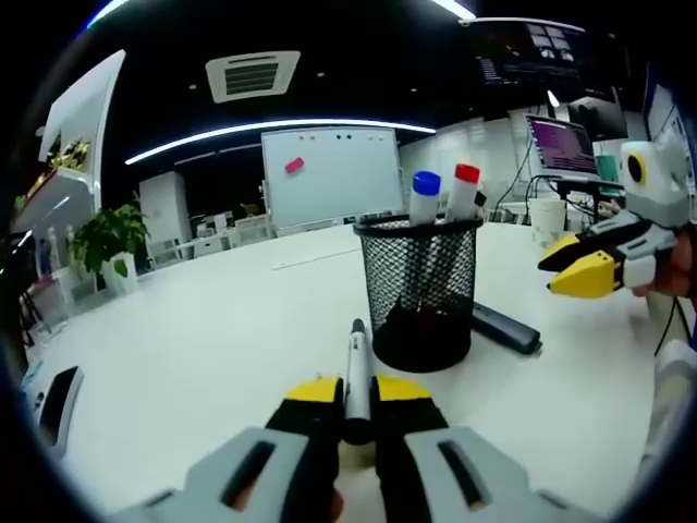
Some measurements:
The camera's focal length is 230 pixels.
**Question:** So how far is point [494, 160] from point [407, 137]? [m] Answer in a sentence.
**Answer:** The straight-line distance between point [494, 160] and point [407, 137] is 2.39 m.

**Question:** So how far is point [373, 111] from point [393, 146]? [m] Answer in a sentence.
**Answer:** The straight-line distance between point [373, 111] and point [393, 146] is 3.38 m.

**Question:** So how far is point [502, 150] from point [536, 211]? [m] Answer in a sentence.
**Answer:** The straight-line distance between point [502, 150] and point [536, 211] is 4.93 m.

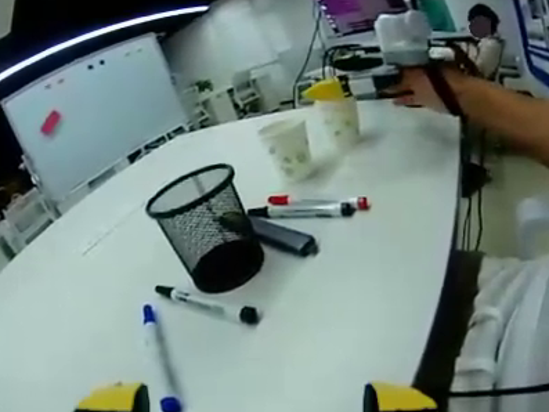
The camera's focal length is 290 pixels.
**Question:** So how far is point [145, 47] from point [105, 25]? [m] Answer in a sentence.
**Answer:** The straight-line distance between point [145, 47] and point [105, 25] is 3.42 m.

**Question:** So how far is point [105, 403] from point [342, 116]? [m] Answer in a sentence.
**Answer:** The straight-line distance between point [105, 403] and point [342, 116] is 0.47 m.

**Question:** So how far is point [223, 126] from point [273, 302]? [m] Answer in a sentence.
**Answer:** The straight-line distance between point [223, 126] and point [273, 302] is 0.92 m.

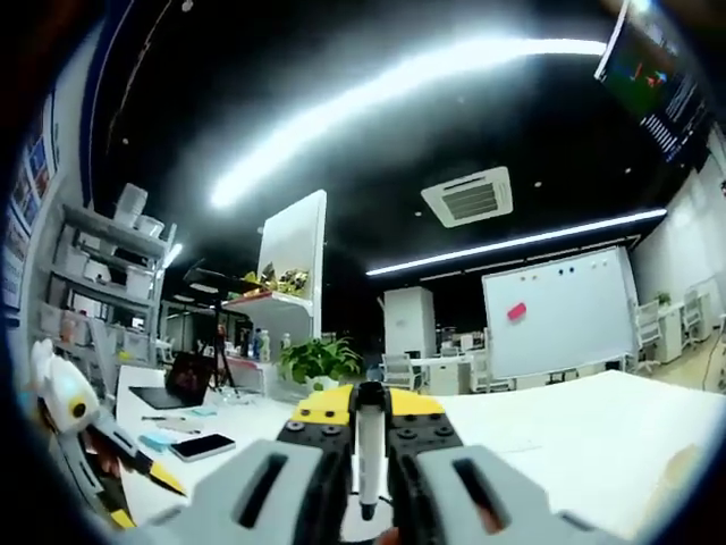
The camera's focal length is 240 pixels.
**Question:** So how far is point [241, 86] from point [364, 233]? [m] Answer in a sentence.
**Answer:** The straight-line distance between point [241, 86] and point [364, 233] is 2.67 m.

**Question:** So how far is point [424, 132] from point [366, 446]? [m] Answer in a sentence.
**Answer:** The straight-line distance between point [424, 132] and point [366, 446] is 2.28 m.

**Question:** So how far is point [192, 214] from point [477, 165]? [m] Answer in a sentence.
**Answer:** The straight-line distance between point [192, 214] and point [477, 165] is 3.93 m.

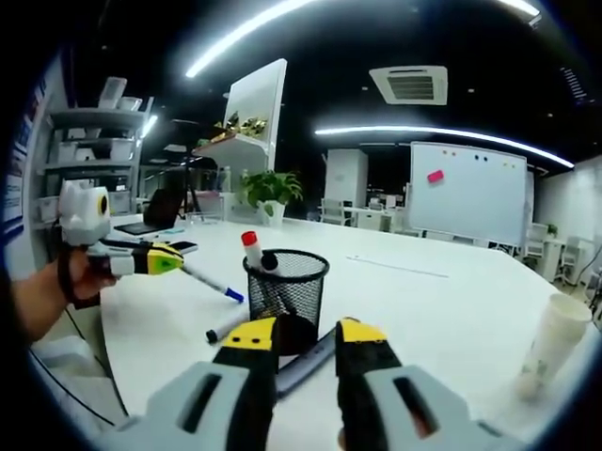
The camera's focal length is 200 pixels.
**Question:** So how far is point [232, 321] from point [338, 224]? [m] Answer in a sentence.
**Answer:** The straight-line distance between point [232, 321] and point [338, 224] is 3.44 m.

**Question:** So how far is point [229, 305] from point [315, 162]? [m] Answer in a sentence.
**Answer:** The straight-line distance between point [229, 305] and point [315, 162] is 6.13 m.

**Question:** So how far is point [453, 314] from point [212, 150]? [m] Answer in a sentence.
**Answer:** The straight-line distance between point [453, 314] and point [212, 150] is 1.69 m.

